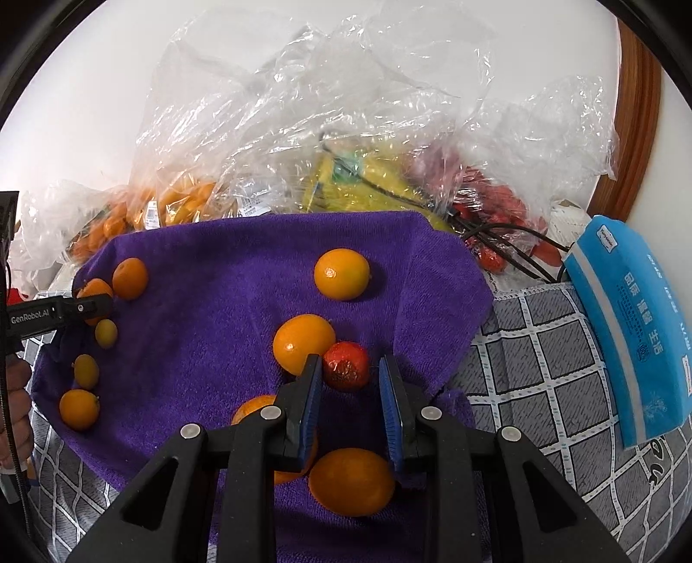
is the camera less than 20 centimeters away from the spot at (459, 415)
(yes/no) yes
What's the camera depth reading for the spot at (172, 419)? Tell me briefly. The spot at (172, 419) sits 12.4 centimeters from the camera.
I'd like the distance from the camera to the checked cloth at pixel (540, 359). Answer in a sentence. The z-distance from the camera to the checked cloth at pixel (540, 359) is 13.2 centimeters.
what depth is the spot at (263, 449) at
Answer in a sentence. Measured from the camera, the spot at (263, 449) is 6.2 centimeters away.
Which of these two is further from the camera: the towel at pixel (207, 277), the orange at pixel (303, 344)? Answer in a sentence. Given the towel at pixel (207, 277) and the orange at pixel (303, 344), the farther one from the lens is the towel.
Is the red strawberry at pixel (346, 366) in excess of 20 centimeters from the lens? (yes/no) no
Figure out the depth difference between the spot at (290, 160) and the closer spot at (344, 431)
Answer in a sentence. The distance from the camera to the spot at (290, 160) exceeds that to the spot at (344, 431) by 9.0 centimeters.
